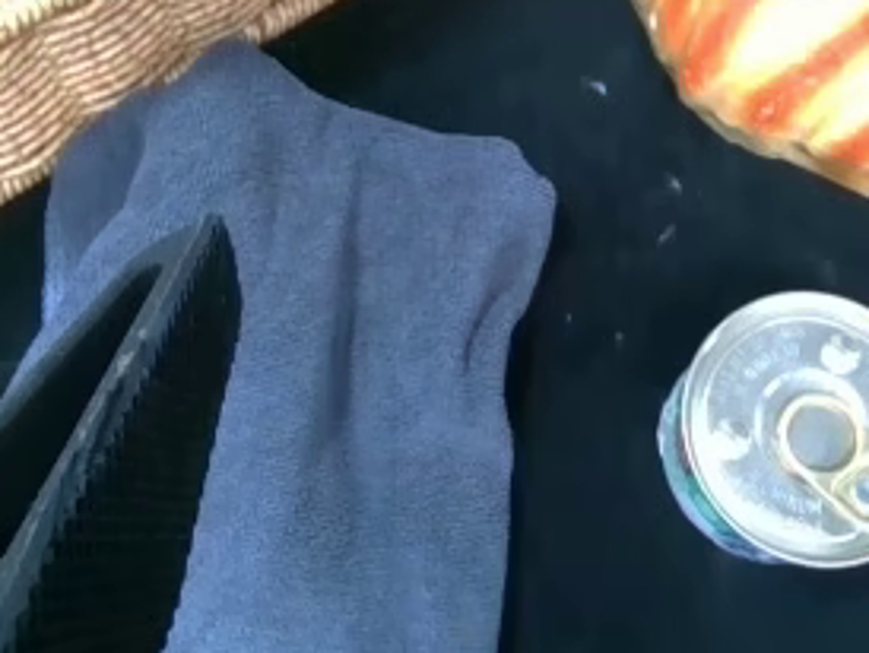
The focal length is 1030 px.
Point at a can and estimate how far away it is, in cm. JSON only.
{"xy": [800, 426], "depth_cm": 24.7}
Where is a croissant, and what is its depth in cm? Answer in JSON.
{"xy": [823, 68], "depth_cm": 28.1}
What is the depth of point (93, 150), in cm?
27.0
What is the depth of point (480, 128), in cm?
30.0
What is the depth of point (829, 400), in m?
0.249
